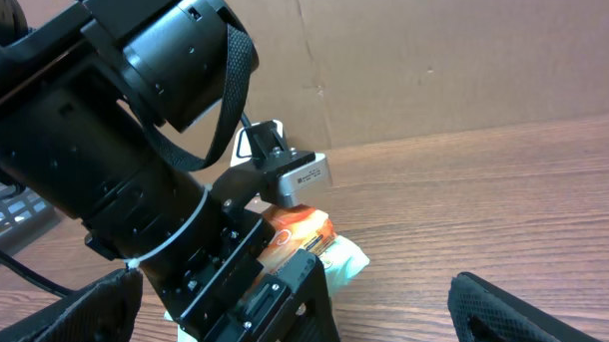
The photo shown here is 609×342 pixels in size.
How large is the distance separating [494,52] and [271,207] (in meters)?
0.468

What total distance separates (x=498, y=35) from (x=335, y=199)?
1.146 ft

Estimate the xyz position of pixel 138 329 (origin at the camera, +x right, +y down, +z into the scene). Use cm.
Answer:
(-17.9, 17.0, 34.2)

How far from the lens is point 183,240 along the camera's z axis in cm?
16.3

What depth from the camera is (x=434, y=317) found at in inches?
10.82

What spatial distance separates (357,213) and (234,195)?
25.9 cm

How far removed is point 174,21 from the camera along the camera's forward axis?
5.47 inches

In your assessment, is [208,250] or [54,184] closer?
[54,184]

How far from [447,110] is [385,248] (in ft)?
1.045

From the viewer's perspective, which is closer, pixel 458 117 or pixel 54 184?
pixel 54 184

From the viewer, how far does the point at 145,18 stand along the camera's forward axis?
5.38 inches

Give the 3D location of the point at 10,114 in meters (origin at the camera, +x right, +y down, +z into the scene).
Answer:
(-0.115, -0.022, 0.122)

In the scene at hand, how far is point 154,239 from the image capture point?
157mm

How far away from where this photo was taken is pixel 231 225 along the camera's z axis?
0.185 metres

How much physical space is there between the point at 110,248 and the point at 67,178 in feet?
0.137

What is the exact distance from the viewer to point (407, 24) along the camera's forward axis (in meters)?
0.512

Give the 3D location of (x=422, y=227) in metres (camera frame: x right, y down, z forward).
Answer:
(0.136, 0.065, 0.376)

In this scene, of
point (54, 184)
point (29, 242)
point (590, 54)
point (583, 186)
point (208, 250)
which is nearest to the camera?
point (54, 184)

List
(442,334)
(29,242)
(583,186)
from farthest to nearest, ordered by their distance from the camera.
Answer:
(29,242) > (583,186) > (442,334)

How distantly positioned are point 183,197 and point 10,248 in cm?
62.4

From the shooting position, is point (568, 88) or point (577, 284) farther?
point (568, 88)

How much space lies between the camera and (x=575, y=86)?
0.496 meters

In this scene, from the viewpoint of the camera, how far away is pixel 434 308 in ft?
0.923
